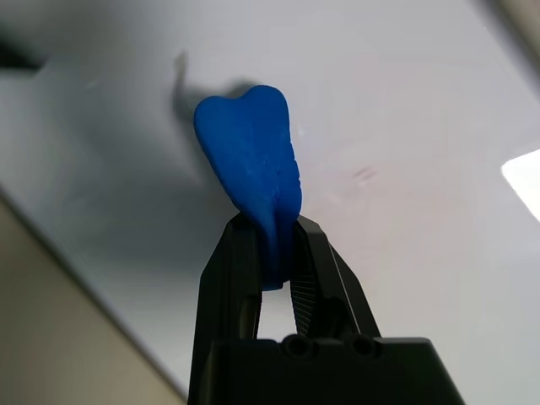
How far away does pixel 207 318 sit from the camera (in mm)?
79

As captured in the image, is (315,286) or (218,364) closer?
(218,364)

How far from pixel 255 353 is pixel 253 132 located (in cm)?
7.4

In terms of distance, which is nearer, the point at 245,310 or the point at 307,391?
the point at 307,391

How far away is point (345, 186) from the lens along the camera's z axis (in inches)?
5.82

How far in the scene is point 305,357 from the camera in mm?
65

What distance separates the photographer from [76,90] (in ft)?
0.453

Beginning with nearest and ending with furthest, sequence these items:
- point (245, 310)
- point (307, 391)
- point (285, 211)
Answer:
point (307, 391), point (245, 310), point (285, 211)

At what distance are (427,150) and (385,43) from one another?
4.8cm

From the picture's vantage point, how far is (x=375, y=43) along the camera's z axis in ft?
0.432

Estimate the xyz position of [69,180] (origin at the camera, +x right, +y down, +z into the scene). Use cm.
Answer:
(-8.8, -1.0, 14.8)

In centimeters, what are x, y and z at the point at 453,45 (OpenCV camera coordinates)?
(7.5, -6.3, 13.2)

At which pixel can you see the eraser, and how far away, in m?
(249, 152), 0.114 m

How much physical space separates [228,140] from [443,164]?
9.6 cm

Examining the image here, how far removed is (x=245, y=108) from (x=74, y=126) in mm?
80

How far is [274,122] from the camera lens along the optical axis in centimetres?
11.7

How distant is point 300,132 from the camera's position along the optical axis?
141 mm

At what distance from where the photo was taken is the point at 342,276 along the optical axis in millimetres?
94
